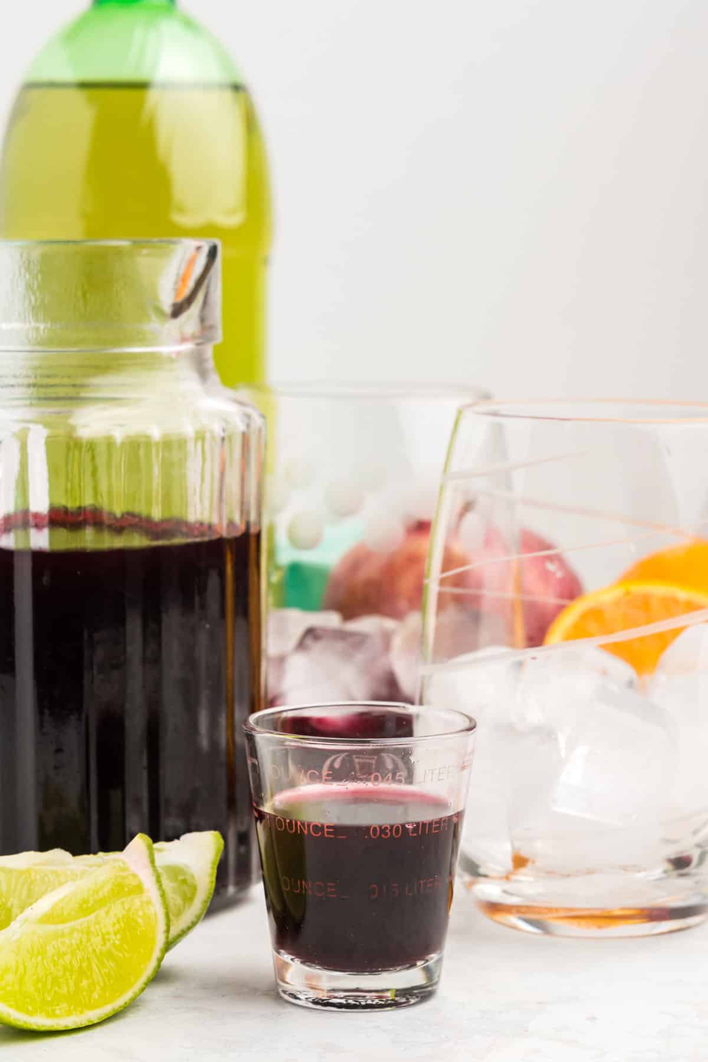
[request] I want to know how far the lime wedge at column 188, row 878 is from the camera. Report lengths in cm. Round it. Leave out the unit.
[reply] 48
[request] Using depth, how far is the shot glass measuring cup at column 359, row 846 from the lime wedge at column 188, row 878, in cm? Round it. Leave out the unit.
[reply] 5
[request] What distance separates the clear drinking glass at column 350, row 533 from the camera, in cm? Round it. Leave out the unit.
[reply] 58
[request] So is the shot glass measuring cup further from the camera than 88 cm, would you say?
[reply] no
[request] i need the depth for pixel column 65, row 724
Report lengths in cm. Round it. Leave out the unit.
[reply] 49
